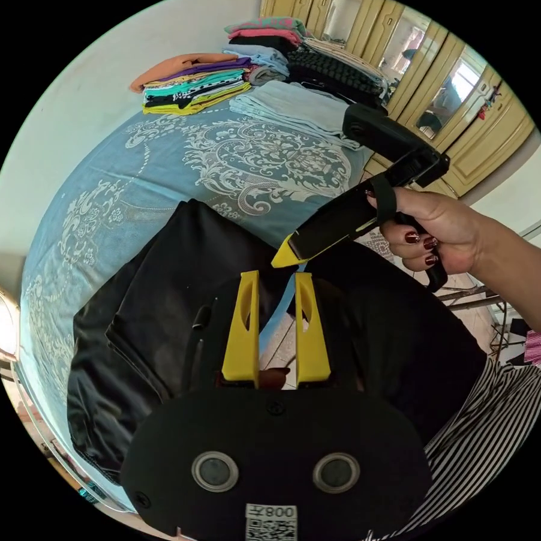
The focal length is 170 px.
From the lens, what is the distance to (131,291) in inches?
11.05

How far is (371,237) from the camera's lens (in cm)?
119.1

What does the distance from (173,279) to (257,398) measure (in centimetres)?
30.8

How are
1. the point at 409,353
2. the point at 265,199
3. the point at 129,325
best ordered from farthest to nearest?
the point at 265,199
the point at 129,325
the point at 409,353

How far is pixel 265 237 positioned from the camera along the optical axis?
35.3cm

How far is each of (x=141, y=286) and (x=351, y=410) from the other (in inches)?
14.97

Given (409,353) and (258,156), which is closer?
(409,353)

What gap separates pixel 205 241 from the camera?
0.314 meters

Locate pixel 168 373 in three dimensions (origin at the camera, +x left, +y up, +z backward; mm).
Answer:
(196, -190, -247)

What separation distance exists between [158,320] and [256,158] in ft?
1.576

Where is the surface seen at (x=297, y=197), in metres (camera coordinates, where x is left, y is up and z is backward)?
(-0.065, 0.179, -0.387)

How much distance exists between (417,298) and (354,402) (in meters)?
0.278

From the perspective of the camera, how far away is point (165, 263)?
301 millimetres

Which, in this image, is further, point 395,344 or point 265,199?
point 265,199

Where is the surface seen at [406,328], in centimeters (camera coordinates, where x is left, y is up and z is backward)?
(-20.9, -8.7, -19.8)

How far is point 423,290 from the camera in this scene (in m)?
0.224

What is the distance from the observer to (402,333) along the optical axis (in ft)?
0.651

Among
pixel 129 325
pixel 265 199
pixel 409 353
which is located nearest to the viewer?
pixel 409 353

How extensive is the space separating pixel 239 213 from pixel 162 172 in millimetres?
310

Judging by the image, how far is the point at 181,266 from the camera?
0.988ft

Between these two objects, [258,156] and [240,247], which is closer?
[240,247]

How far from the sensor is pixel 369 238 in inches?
46.67

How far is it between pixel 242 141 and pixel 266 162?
0.137 m
